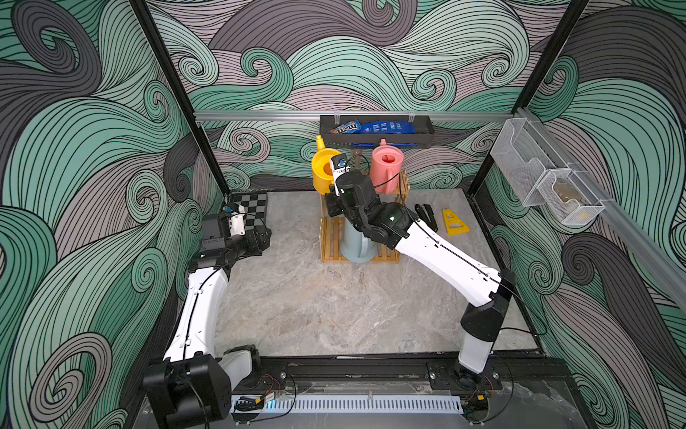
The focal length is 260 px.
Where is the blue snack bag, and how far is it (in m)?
(377, 127), 0.943 m
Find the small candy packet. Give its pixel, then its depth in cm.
(351, 127), 93.4 cm
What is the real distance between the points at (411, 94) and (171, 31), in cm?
78.9
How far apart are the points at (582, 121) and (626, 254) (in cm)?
36.5
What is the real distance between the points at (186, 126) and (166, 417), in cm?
90.8
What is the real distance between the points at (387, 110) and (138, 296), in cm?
99.7
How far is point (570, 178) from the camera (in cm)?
71.5
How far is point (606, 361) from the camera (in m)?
0.658
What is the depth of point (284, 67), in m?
0.861
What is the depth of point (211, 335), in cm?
44.7
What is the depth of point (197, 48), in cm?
81.8
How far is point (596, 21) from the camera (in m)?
0.685
